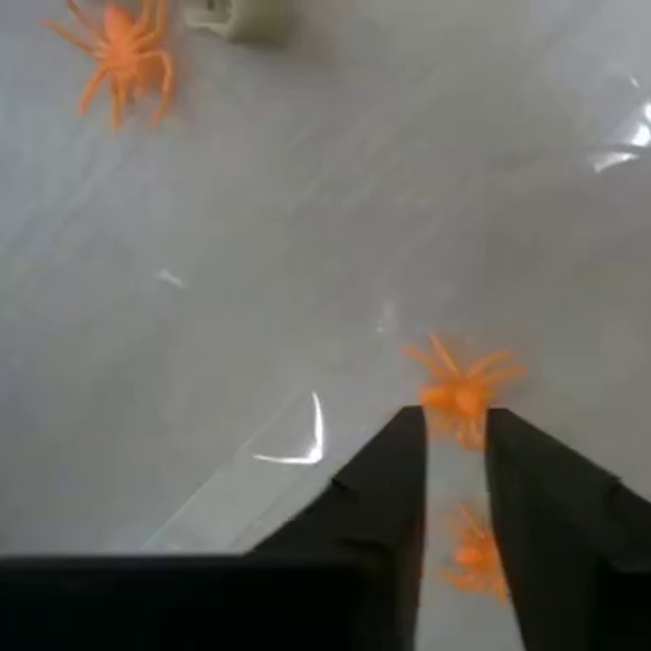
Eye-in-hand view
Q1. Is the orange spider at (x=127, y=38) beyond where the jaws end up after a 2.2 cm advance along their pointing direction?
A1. Yes.

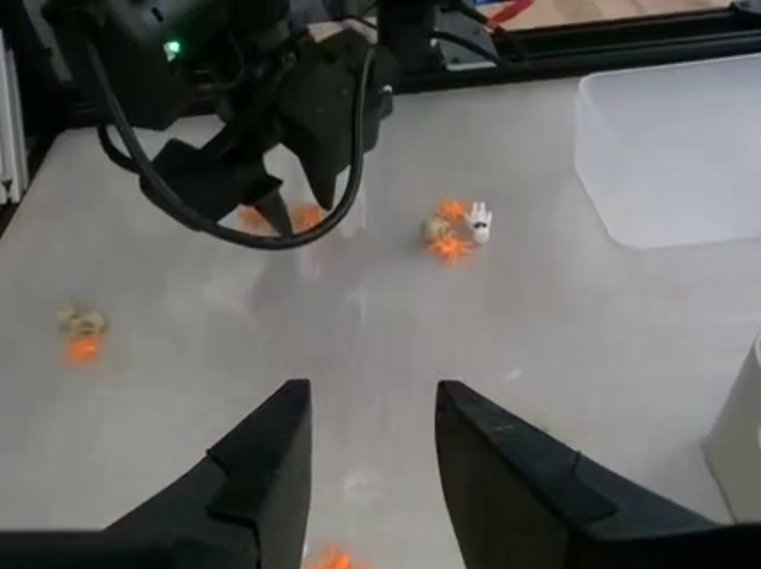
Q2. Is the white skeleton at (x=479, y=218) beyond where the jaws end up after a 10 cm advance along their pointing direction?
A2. Yes.

